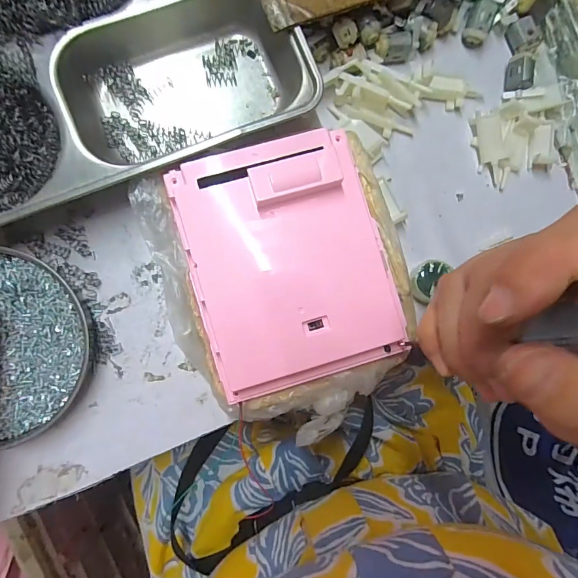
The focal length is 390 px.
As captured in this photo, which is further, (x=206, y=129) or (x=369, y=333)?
(x=206, y=129)

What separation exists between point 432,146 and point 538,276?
246 millimetres

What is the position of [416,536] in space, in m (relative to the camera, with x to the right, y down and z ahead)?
(0.068, 0.132, 0.207)

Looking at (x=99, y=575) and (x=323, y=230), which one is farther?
(x=99, y=575)

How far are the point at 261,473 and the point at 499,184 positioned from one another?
31.5 centimetres

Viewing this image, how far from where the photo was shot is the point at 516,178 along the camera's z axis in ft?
1.074

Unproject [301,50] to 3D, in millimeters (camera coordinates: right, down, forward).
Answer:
(8, -167, 270)

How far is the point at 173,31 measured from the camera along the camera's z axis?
295mm

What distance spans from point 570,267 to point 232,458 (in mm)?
340

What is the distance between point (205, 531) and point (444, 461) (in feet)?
0.735

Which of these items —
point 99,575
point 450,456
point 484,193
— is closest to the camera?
point 484,193

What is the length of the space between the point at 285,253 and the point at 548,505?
598mm

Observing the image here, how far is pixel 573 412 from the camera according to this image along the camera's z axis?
0.111 metres

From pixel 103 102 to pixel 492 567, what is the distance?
0.367 metres

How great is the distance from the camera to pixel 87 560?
67.5 cm

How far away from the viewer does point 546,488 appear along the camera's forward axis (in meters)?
0.562

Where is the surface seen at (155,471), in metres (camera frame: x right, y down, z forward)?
(-0.126, 0.172, 0.367)

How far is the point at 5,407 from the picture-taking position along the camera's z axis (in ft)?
0.877

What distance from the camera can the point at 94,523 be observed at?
27.55 inches

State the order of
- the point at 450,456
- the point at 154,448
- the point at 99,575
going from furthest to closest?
the point at 99,575 → the point at 450,456 → the point at 154,448

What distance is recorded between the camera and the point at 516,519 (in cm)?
32.9

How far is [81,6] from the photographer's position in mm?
262

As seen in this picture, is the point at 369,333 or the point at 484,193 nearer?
the point at 369,333
